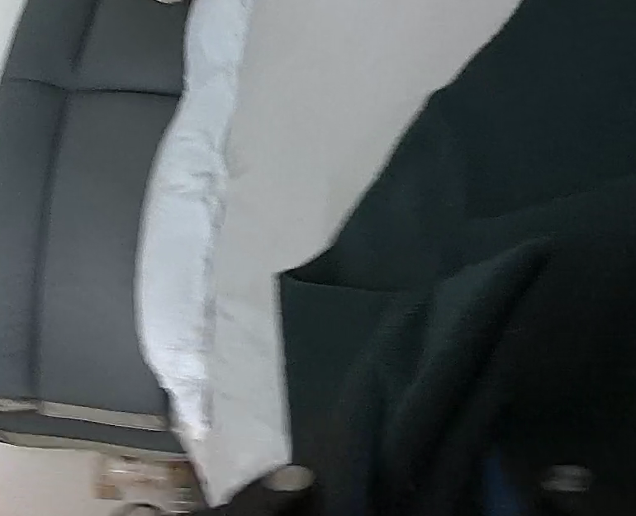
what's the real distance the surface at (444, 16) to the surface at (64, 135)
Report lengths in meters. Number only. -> 1.30
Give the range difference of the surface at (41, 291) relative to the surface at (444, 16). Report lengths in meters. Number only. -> 0.98
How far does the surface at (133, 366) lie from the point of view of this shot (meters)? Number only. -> 1.26
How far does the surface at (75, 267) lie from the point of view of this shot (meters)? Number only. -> 1.23
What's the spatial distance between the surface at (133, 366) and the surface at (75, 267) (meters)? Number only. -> 0.30
